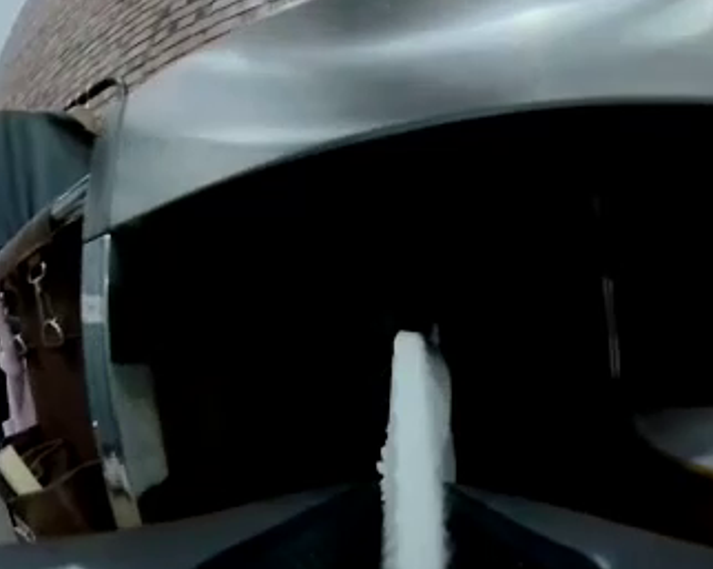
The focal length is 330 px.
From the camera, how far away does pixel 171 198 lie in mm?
126

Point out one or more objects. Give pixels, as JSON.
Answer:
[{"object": "white slipper", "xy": [410, 499]}]

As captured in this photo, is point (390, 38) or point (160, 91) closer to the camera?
point (390, 38)

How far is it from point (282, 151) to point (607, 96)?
0.098 meters

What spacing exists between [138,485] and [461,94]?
209 mm

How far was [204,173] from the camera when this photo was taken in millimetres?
119

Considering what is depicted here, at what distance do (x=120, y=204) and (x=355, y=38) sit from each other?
0.123 m

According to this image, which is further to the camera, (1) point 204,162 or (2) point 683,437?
(2) point 683,437

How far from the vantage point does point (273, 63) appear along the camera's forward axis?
11.2 cm

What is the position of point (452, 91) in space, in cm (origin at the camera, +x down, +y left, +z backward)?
(-5.5, -2.6, -8.6)

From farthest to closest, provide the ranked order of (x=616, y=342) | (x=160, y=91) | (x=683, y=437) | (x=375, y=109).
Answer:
(x=616, y=342), (x=683, y=437), (x=160, y=91), (x=375, y=109)

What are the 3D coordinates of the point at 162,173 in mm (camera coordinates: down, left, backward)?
(-46, 80, -130)

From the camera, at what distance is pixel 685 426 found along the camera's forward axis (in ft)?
0.726

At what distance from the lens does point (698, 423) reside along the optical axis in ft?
0.683

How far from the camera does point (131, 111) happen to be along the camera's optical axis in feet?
0.489

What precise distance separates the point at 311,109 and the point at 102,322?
0.135 meters

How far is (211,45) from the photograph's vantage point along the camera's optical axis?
0.129 metres

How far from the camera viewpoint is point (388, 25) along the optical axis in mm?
96
